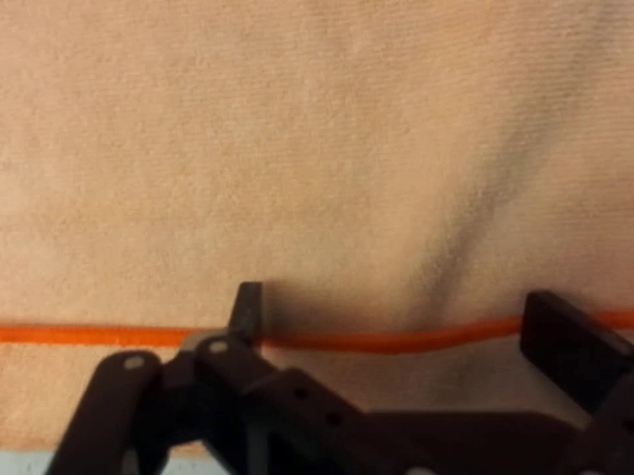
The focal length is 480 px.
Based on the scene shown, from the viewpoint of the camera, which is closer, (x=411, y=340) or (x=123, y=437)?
(x=123, y=437)

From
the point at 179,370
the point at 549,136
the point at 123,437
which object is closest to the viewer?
the point at 123,437

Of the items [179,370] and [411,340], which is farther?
[411,340]

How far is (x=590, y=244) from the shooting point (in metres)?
0.158

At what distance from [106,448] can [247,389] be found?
0.027 meters

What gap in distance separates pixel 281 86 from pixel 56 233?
0.319 ft

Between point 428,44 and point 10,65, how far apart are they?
142 mm

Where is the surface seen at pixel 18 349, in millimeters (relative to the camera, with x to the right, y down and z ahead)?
(-113, 43, 179)

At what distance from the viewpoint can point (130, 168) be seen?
16.6cm

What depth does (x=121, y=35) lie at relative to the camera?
159 mm

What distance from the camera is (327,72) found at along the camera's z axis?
15.6 cm

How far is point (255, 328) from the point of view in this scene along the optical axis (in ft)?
0.445

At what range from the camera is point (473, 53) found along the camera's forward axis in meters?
0.152

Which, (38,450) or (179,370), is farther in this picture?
(38,450)

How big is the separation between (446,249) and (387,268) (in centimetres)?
2.0

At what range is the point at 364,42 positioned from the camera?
154 millimetres

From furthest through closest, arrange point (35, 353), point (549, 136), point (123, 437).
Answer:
point (35, 353) > point (549, 136) > point (123, 437)

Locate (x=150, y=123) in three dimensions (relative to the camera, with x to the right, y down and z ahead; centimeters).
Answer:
(-5.7, -3.9, 16.3)

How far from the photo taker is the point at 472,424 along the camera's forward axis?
93 mm

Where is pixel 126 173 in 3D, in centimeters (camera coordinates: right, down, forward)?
(-6.7, -2.3, 16.7)

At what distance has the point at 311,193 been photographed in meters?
0.163

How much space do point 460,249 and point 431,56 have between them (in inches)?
2.44

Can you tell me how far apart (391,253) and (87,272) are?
0.110 metres
